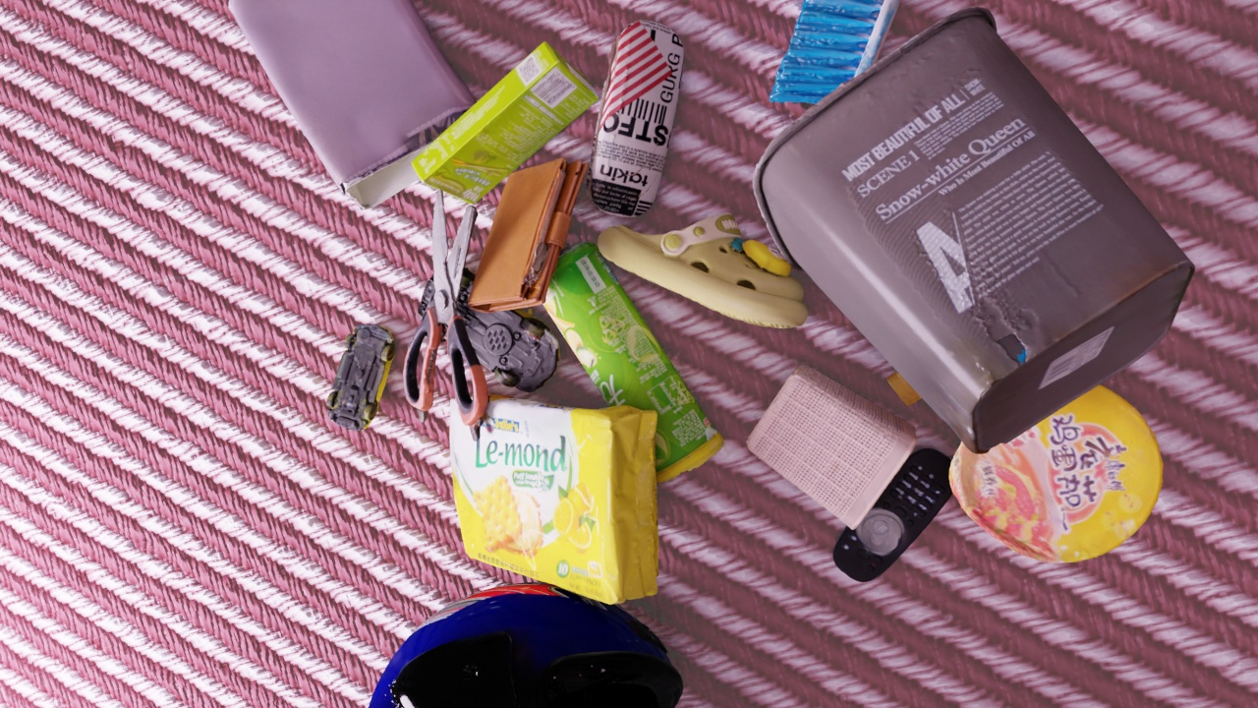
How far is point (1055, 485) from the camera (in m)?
0.65
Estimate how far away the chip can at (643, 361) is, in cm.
79.4
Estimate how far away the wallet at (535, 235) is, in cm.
77.5
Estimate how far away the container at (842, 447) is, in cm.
75.5
